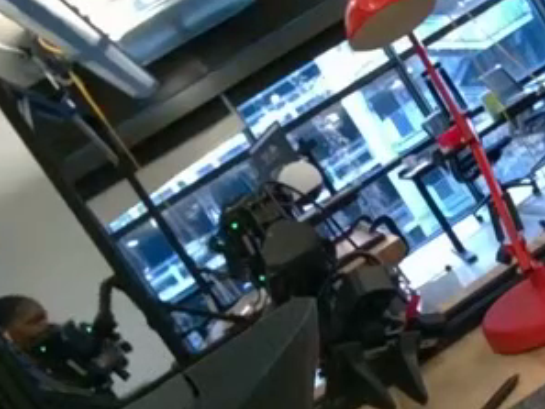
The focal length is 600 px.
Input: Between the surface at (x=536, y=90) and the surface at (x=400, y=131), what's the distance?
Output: The vector from the surface at (x=536, y=90) to the surface at (x=400, y=131) has a length of 103.1 centimeters.
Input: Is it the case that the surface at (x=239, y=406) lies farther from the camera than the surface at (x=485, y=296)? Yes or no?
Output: no
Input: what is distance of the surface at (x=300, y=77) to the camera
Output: Measured from the camera, the surface at (x=300, y=77) is 443.7 centimeters away.
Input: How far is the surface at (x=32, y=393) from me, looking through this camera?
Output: In this image, the depth of the surface at (x=32, y=393) is roughly 76.4 centimeters.
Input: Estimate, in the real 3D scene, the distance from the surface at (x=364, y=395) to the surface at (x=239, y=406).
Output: The vector from the surface at (x=364, y=395) to the surface at (x=239, y=406) has a length of 51.0 centimeters.
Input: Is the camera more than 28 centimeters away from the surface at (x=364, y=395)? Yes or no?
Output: yes
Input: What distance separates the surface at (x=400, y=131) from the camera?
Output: From where the picture was taken, the surface at (x=400, y=131) is about 434.4 centimeters away.
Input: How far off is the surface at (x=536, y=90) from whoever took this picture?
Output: From the viewpoint of this photo, the surface at (x=536, y=90) is 406.8 centimeters away.
